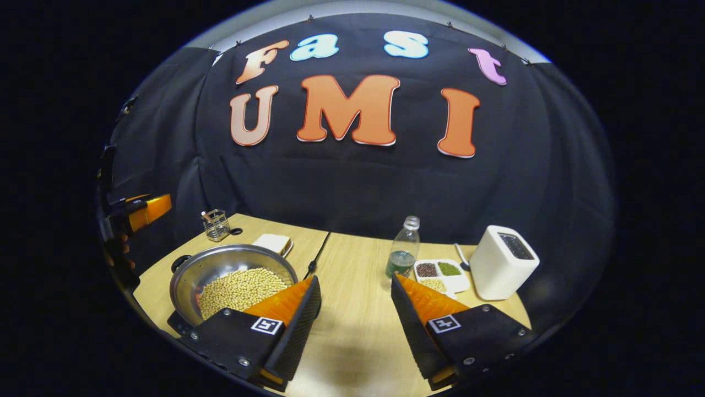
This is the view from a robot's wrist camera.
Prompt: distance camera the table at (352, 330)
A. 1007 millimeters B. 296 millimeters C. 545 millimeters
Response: B. 296 millimeters

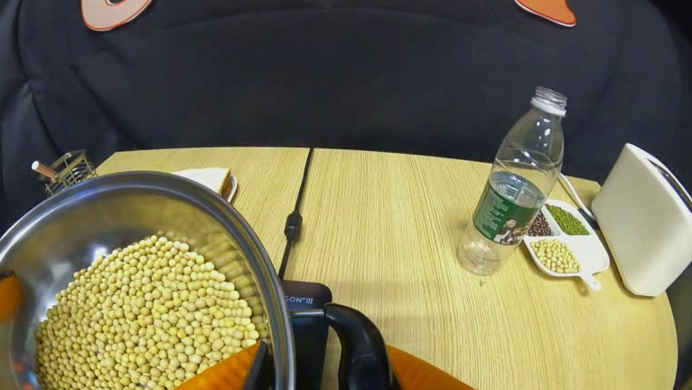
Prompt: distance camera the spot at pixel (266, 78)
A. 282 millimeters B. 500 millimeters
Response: B. 500 millimeters

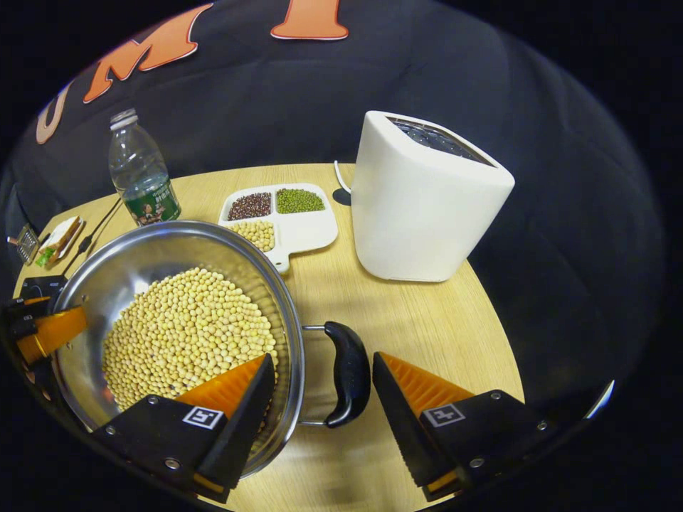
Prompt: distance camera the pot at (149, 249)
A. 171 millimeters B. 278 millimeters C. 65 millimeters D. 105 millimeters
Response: A. 171 millimeters

